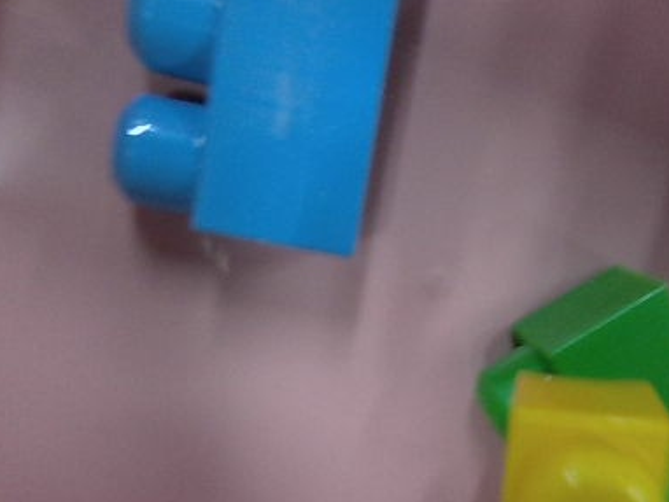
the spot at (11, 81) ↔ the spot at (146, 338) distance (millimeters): 73
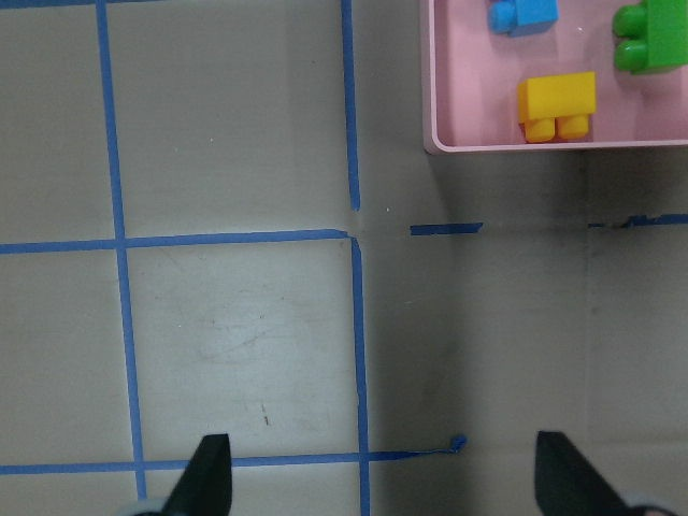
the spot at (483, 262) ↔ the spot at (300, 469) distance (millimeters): 291
